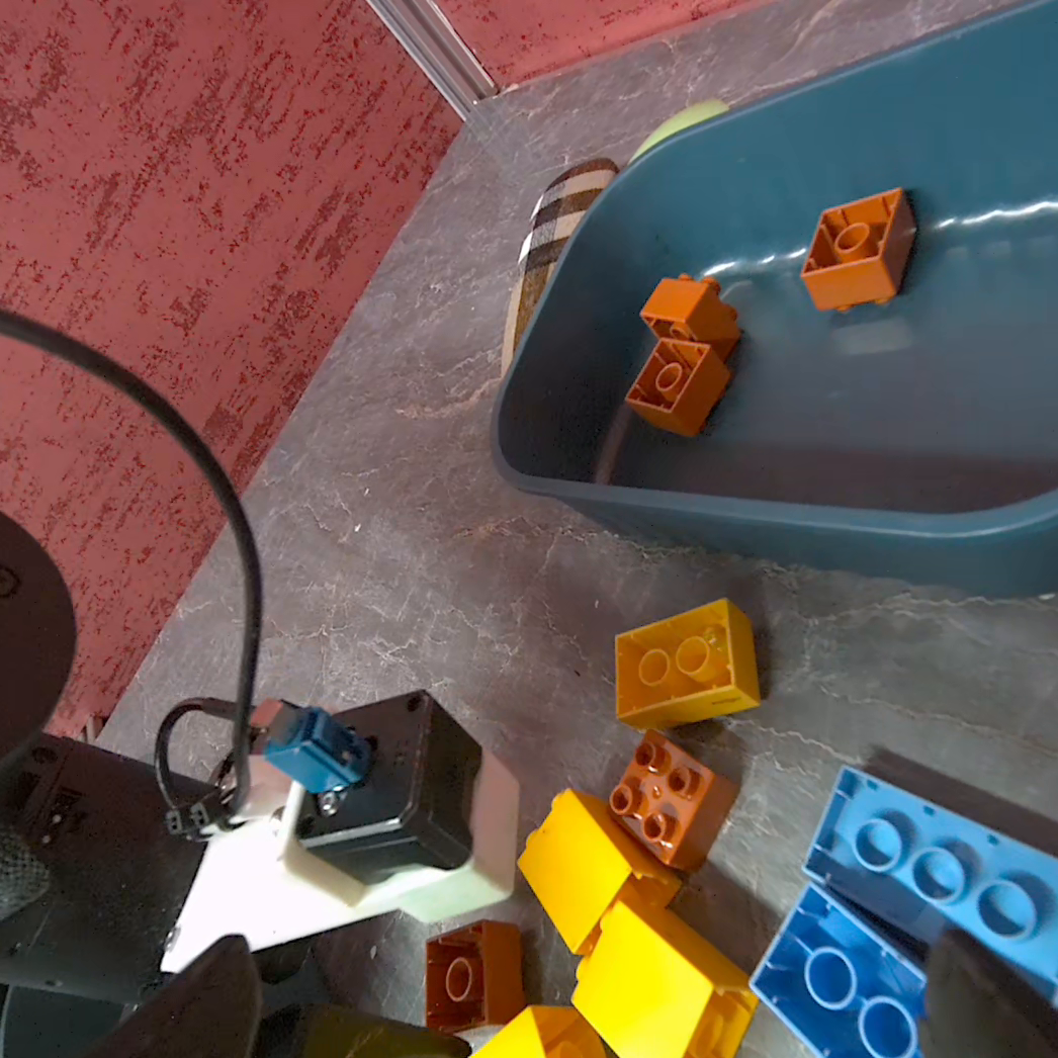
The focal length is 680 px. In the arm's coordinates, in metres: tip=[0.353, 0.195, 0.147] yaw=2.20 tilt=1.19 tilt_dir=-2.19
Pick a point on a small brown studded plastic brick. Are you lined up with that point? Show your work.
Small brown studded plastic brick: pixel (668, 798)
Spot straight below the gripper: (850, 1023)
Gap right in the picture ~ -0.046 m
Gap up in the picture ~ 0.062 m
Picture right, in the arm's axes = (cos(yaw), sin(yaw)) = (cos(2.20), sin(2.20)) = (-0.589, 0.808)
Picture up, in the arm's axes = (-sin(yaw), cos(yaw)) = (-0.808, -0.589)
Move = gap right * picture right + gap up * picture up = -0.046 * (-0.589, 0.808) + 0.062 * (-0.808, -0.589) = (-0.023, -0.074) m
Target = tip + move = (0.353, 0.195) + (-0.023, -0.074) = (0.330, 0.121) m
Length of the move = sqrt((-0.023)**2 + (-0.074)**2) = 0.077 m
Lined up (within 0.02 m)? 0.077 >= 0.02, so no
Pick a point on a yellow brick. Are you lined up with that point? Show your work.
Yellow brick: pixel (581, 862)
Spot straight below the gripper: (850, 1023)
Gap right in the picture ~ -0.074 m
Gap up in the picture ~ 0.046 m
Picture right, in the arm's axes = (cos(yaw), sin(yaw)) = (cos(2.20), sin(2.20)) = (-0.589, 0.808)
Picture up, in the arm's axes = (-sin(yaw), cos(yaw)) = (-0.808, -0.589)
Move = gap right * picture right + gap up * picture up = -0.074 * (-0.589, 0.808) + 0.046 * (-0.808, -0.589) = (0.006, -0.087) m
Target = tip + move = (0.353, 0.195) + (0.006, -0.087) = (0.359, 0.108) m
Length of the move = sqrt(0.006**2 + (-0.087)**2) = 0.087 m
Lined up (within 0.02 m)? 0.087 >= 0.02, so no
